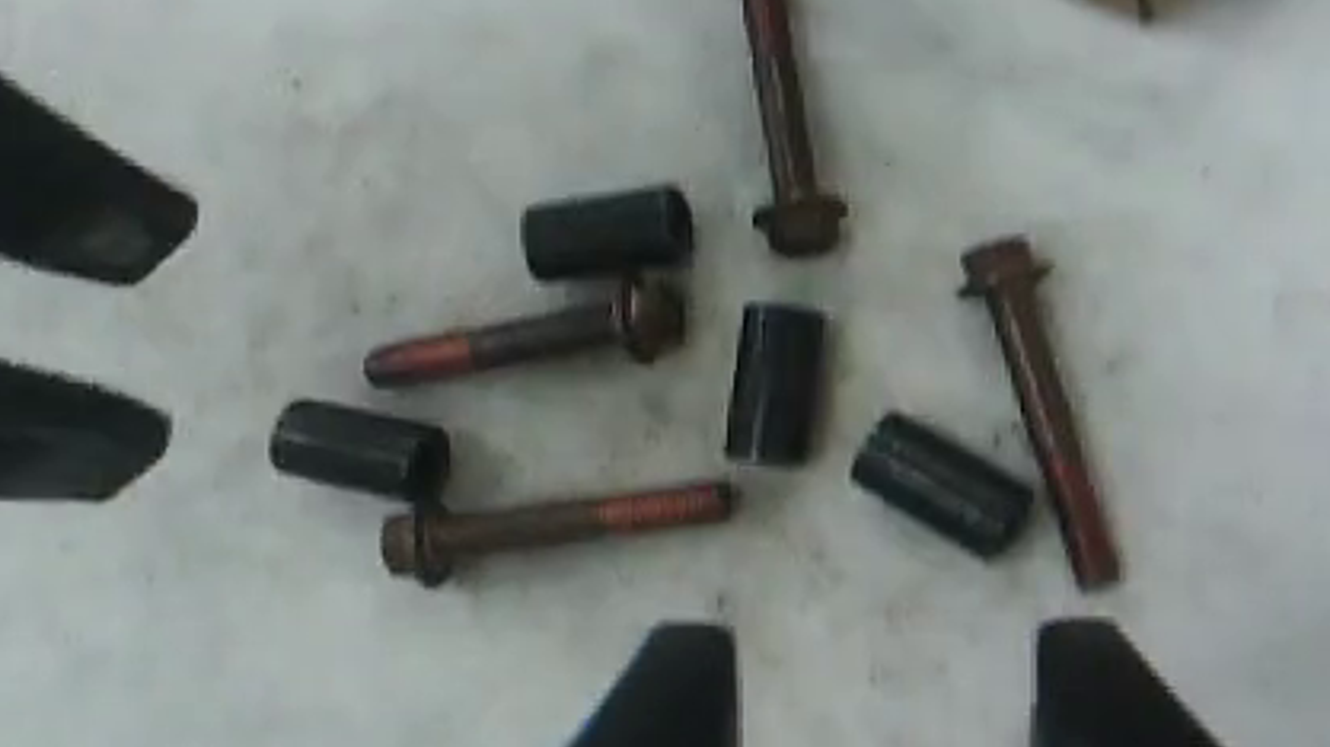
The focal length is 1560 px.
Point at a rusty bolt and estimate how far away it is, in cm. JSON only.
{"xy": [425, 544], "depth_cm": 33.4}
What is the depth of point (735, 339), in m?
0.342
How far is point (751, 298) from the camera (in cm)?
34.3
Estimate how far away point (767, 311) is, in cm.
32.6
